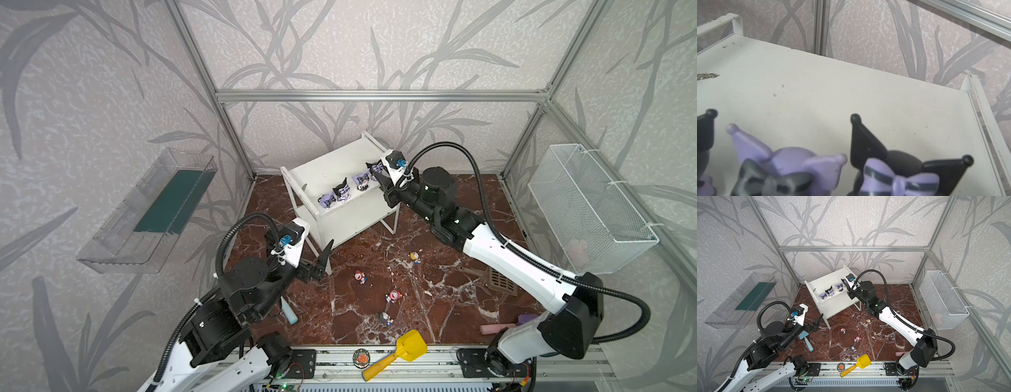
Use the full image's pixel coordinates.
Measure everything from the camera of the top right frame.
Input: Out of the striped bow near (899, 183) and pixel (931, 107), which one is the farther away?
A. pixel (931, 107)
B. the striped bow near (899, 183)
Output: A.
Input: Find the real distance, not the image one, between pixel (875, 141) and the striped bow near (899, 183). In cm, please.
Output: 2.0 cm
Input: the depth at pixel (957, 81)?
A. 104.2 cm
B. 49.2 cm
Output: B.
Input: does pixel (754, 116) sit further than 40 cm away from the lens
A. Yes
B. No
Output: B.
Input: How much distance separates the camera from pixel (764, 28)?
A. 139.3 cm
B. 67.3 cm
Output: B.
